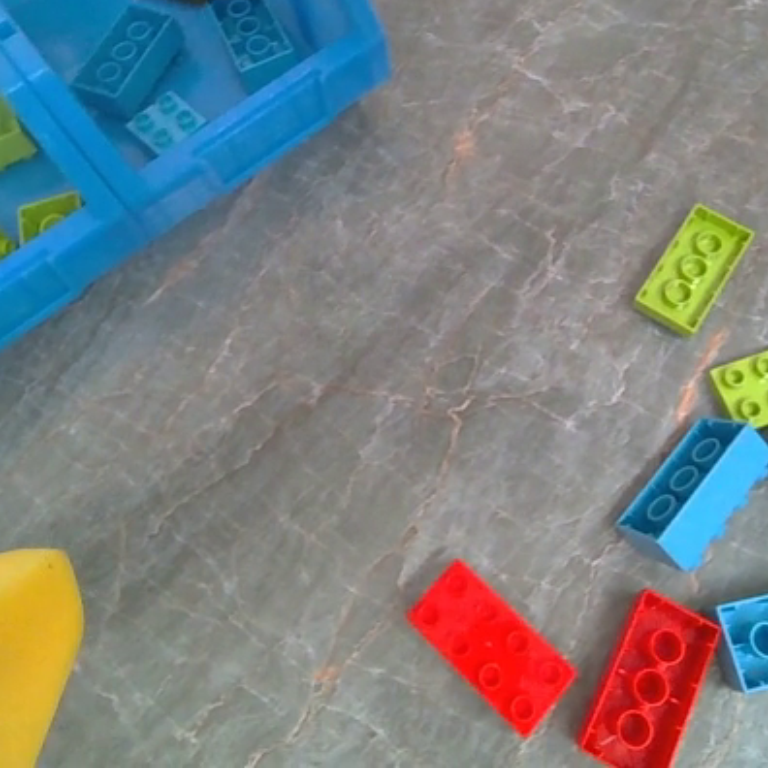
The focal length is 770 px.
What's the depth of the red lego near (468, 623) in this frame in cm?
30.1cm
does the light blue brick near (706, 478) fall within 50cm of gripper tips
yep
what's the side-to-side gap from the fingers to the red lego near (468, 623)
[cm]
0.6cm to the right
Figure out the distance from the fingertips to the lime green lego near (679, 291). [cm]
30.0cm
Before grasping, in my camera's picture, do I need to go up or down to point straight at the red lego near (468, 623)?
down
